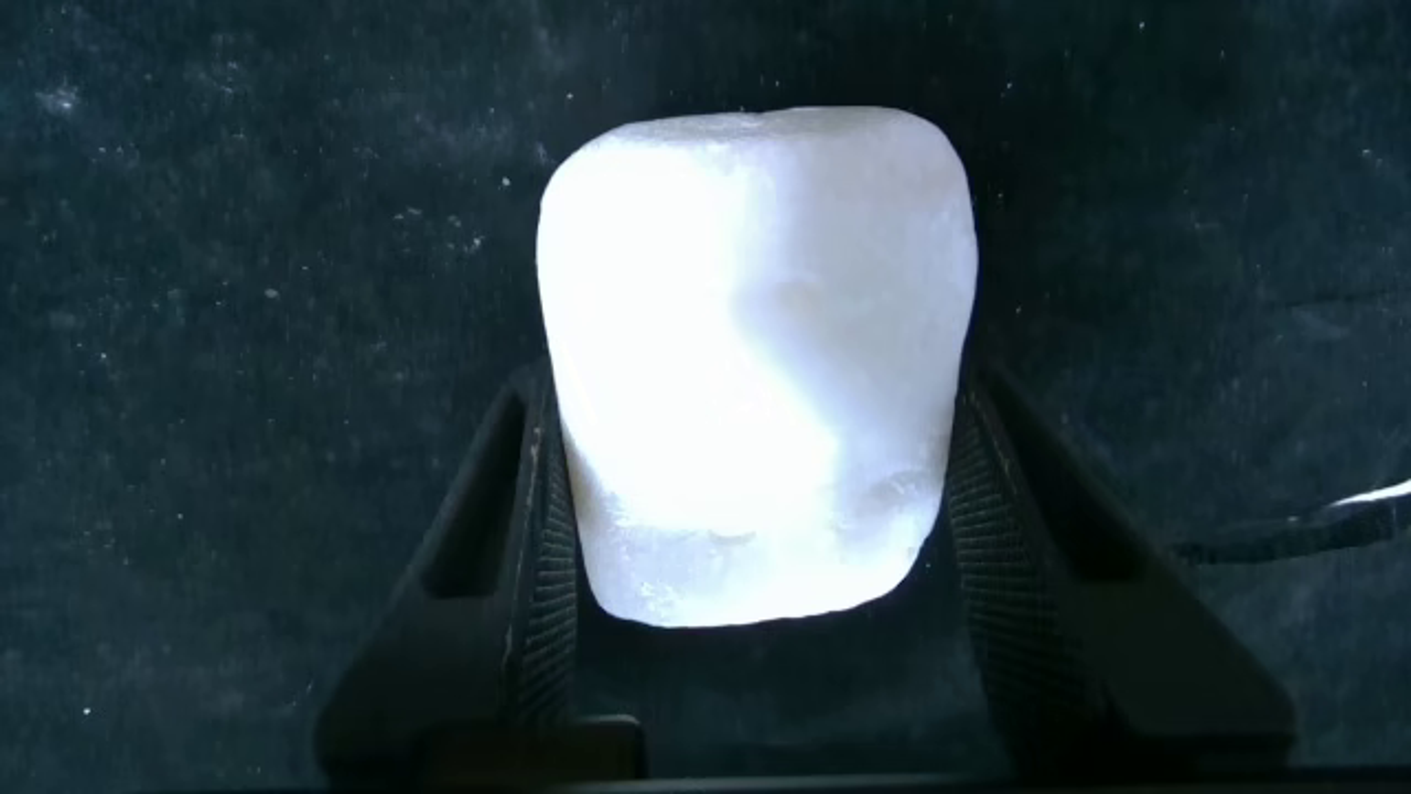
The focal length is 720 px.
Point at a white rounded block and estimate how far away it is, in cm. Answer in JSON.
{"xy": [757, 239], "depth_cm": 9.2}
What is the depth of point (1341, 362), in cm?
13.3
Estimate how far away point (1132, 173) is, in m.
0.109
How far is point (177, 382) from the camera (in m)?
0.111
